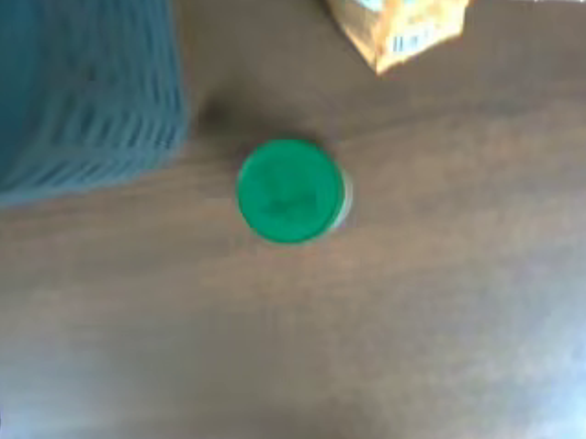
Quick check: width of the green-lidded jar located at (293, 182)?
The green-lidded jar located at (293, 182): about 2.8 inches.
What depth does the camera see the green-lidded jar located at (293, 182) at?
14.6 inches from the camera.
